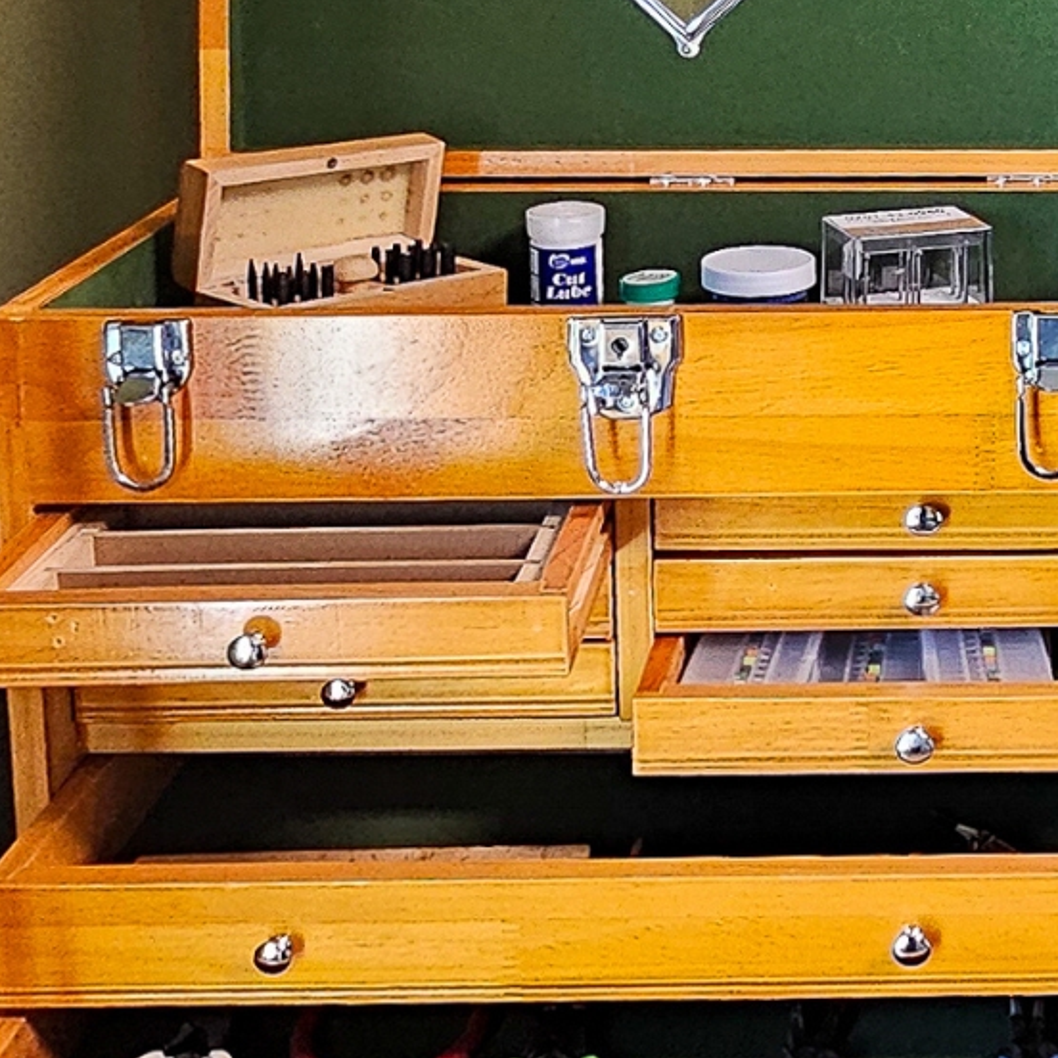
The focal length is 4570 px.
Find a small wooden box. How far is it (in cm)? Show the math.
Location: (322, 225)
Endpoints: (181, 209), (506, 273)
Size in the image = sqrt((506 - 181)**2 + (273 - 209)**2) = 331 px
True size ~ 14.1 cm
Distance = focal length * true size / size in the image = 4570 * 14.1 / 331 = 194.7 cm
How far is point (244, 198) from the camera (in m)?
1.926
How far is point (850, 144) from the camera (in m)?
2.040
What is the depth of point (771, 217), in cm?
203.5
